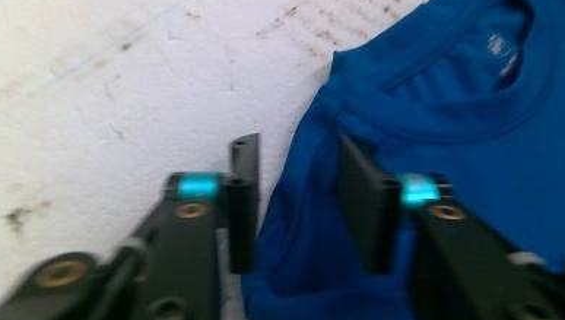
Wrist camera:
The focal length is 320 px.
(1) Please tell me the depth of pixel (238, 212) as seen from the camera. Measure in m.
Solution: 0.076
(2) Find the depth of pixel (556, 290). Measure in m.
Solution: 0.056
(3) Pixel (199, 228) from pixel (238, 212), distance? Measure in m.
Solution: 0.014
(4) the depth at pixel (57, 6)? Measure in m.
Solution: 0.136
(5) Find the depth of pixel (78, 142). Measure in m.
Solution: 0.112
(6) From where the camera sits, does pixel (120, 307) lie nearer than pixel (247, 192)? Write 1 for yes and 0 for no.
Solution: 1
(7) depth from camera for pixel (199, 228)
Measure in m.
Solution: 0.064
